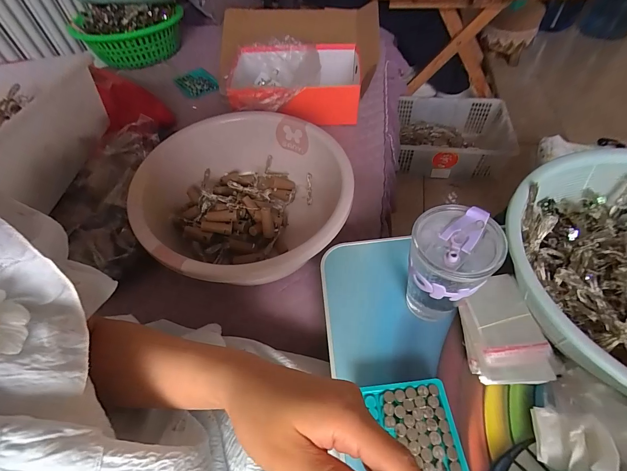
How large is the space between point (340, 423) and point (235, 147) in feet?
1.82

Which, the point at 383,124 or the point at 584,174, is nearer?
the point at 584,174

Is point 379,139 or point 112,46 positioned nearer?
point 379,139

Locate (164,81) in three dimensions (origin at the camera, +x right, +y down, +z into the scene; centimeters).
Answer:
(-41.8, -43.1, 87.8)

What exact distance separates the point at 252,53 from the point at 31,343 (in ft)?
2.63

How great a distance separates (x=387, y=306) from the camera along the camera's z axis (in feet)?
1.49

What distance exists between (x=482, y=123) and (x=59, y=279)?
143.1 centimetres

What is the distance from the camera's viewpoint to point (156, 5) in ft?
2.96

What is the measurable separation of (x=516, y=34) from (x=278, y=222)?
56.20 inches

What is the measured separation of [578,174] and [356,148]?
0.40 metres

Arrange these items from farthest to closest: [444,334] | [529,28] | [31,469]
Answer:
[529,28]
[444,334]
[31,469]

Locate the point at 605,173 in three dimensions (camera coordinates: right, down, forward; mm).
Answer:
(374, -80, 402)

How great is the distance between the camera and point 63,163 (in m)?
0.51

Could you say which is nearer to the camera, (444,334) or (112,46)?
(444,334)

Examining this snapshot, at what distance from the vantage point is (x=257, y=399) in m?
0.18

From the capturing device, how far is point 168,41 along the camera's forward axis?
931 millimetres

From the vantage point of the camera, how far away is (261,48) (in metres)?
0.77

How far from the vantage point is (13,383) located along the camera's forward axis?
0.555ft

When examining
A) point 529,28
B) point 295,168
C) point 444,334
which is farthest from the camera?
point 529,28

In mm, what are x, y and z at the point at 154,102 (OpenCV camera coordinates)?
(-378, -314, 744)

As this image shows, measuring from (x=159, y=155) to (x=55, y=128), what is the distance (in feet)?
0.69

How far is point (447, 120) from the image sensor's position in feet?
4.24

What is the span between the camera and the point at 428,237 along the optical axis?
12.52 inches
